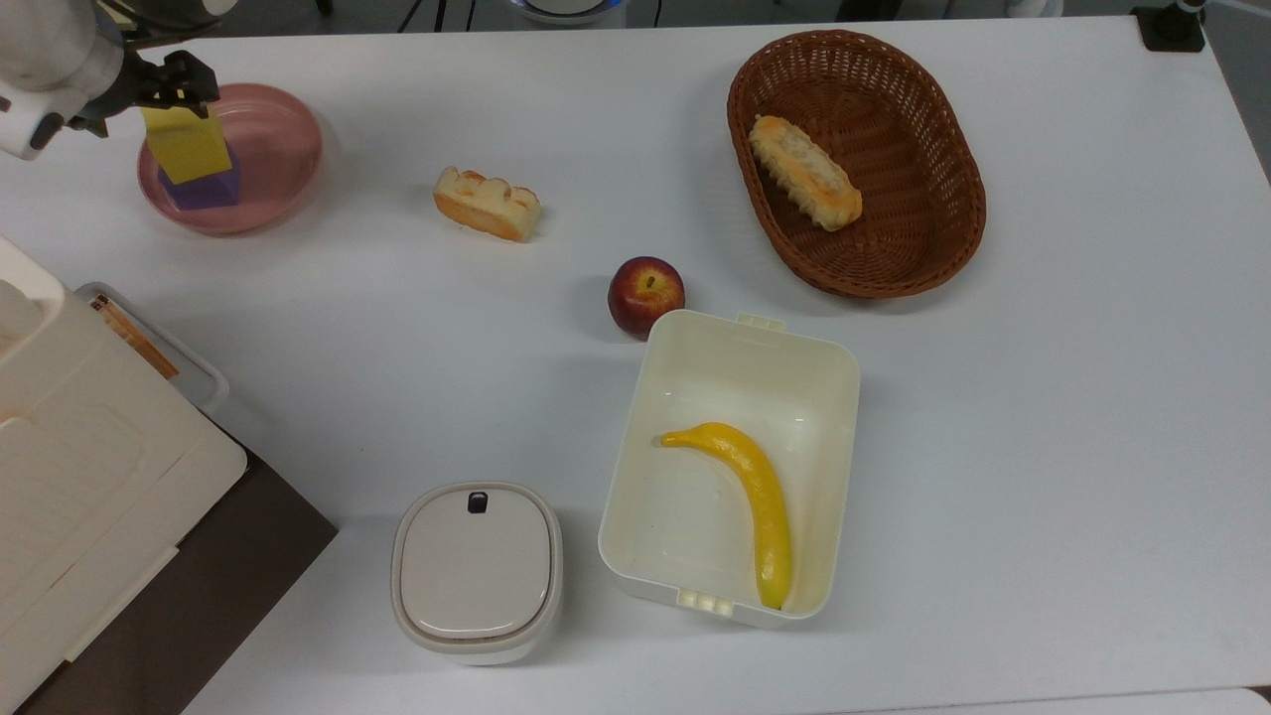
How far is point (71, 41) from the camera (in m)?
0.61
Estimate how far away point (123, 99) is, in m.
0.71
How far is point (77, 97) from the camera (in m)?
0.65
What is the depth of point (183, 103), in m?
0.80
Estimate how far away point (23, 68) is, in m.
0.60
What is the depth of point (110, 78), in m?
0.67
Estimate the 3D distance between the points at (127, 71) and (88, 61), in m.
0.07
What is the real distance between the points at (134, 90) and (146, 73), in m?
0.02
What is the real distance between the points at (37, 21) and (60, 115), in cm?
10.7
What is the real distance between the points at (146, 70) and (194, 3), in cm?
19.6
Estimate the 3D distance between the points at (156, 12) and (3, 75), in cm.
13.0
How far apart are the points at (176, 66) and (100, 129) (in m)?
0.14
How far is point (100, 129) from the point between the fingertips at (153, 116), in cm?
4.6
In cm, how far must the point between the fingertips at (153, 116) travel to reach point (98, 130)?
4.8
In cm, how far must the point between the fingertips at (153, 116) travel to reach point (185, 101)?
7.1
